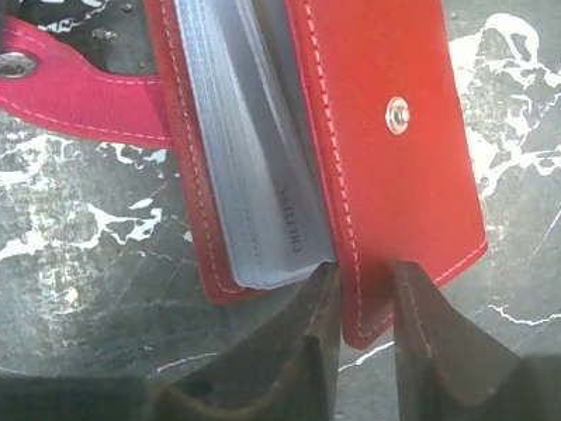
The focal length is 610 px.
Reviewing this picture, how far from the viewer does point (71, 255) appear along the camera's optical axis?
178 mm

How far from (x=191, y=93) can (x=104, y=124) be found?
0.022 m

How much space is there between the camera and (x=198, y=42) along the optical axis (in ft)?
0.503

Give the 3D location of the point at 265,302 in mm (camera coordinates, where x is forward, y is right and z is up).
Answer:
(189, -4, -28)

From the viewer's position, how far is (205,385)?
78 millimetres

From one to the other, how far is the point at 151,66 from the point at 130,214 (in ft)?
0.135

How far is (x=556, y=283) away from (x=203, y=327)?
121 millimetres

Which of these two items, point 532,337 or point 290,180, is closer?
point 290,180

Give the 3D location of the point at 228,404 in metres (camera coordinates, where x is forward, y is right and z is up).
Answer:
(0.041, -0.003, -0.013)

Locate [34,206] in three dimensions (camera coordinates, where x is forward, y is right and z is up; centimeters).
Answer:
(17.4, -6.5, 0.1)

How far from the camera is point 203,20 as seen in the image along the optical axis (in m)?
0.151

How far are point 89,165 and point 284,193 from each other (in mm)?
55

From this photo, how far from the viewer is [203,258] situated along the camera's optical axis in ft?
0.563

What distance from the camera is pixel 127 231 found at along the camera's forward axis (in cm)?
17.9

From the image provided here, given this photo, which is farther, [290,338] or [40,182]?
[40,182]

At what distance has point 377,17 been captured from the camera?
0.440 feet

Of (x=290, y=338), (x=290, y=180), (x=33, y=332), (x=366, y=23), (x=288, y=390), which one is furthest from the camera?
(x=33, y=332)

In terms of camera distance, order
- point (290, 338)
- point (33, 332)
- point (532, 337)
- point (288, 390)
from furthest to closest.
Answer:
1. point (532, 337)
2. point (33, 332)
3. point (290, 338)
4. point (288, 390)

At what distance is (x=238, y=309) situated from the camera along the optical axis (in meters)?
0.188

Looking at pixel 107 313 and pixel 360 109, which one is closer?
pixel 360 109

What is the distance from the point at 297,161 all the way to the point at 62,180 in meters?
0.065

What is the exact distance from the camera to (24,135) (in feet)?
0.561

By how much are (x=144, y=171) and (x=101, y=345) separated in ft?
0.169
